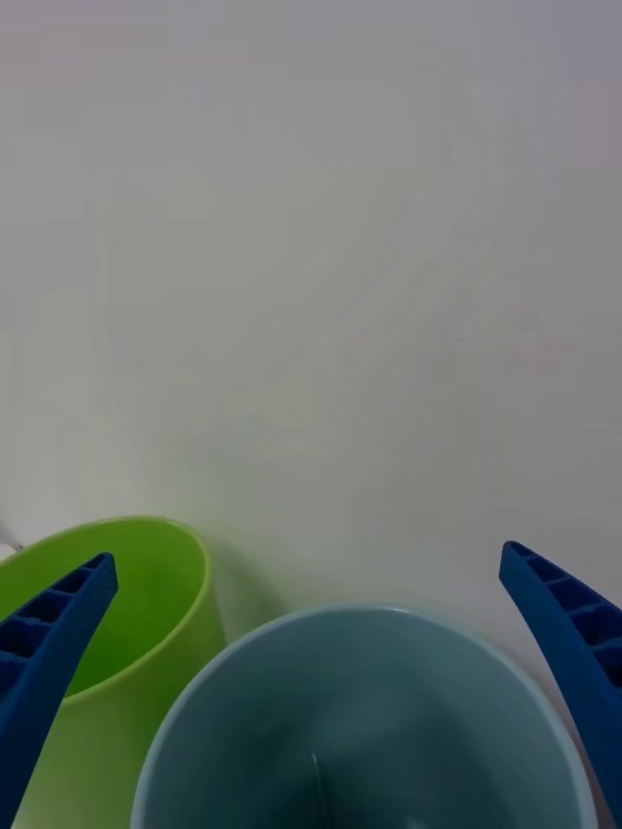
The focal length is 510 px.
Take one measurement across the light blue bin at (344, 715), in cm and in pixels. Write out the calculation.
Actual span ≈ 16.1 cm
Edge pixels: (167, 716), (557, 716)
Span in pixels = 557 - 167 = 390 px
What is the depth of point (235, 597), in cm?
39.1
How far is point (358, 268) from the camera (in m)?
0.218
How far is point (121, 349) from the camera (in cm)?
35.4
